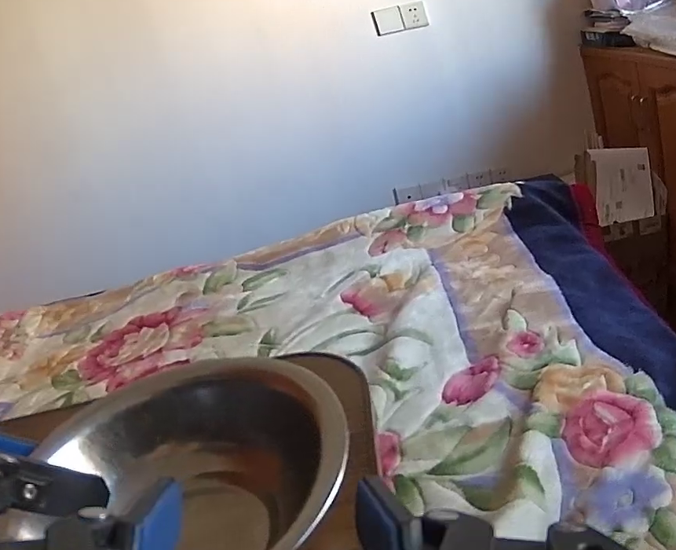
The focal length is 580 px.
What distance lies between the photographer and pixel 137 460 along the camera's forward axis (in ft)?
0.631

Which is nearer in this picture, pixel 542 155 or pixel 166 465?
pixel 166 465

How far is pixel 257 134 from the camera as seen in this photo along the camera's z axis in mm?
1935

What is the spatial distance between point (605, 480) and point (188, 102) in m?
1.774

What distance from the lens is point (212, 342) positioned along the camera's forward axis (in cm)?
97.5

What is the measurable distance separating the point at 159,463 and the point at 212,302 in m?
0.955

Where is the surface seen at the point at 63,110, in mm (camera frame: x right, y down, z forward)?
(-964, -622, 1874)

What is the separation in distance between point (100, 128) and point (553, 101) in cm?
158.4

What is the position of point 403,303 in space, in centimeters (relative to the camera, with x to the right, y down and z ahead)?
(10.4, 4.4, 91.6)

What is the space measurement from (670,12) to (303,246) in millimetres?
1220

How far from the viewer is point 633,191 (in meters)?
1.599

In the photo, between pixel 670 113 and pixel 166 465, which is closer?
pixel 166 465

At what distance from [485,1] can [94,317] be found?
1553 millimetres

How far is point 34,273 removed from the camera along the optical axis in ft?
6.918

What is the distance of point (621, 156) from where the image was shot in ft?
5.324

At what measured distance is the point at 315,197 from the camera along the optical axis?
2.018 meters

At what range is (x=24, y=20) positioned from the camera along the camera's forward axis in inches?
68.39

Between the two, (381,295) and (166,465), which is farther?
(381,295)

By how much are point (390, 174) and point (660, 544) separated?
1684 mm

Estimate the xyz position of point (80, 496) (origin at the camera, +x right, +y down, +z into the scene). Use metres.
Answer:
(-0.091, 0.078, 0.182)

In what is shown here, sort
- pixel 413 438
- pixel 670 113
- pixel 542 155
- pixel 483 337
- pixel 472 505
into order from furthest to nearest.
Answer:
pixel 542 155, pixel 670 113, pixel 483 337, pixel 413 438, pixel 472 505

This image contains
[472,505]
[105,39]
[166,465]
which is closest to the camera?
[166,465]

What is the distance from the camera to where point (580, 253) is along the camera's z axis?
0.955m
